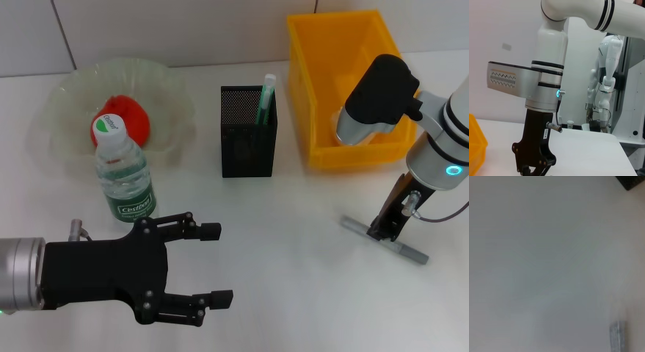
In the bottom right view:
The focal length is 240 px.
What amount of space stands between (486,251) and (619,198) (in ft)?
0.413

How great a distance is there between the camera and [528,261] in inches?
8.15

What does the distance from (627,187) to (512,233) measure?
0.108 metres

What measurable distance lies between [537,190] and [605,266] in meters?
0.092

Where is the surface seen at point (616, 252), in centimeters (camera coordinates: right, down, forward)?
(5.1, -1.0, 20.5)

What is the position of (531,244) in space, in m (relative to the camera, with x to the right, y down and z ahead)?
(-0.022, -0.017, 0.210)

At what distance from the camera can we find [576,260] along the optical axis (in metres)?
0.206

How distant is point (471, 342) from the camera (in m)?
0.198

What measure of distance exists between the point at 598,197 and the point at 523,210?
0.067 meters

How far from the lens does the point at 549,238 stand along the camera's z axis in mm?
210

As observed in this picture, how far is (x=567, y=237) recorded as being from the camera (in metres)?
0.209

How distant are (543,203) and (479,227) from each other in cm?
6.0

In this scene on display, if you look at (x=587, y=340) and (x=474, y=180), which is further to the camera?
(x=474, y=180)

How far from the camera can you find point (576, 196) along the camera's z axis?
0.215 meters

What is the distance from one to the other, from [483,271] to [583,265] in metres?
0.085

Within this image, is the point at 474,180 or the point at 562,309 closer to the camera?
the point at 562,309

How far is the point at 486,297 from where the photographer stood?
204 millimetres

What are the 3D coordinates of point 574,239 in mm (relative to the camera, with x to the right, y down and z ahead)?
(16, -21, 209)

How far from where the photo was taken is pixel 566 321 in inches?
7.78

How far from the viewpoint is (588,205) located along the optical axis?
0.214 meters
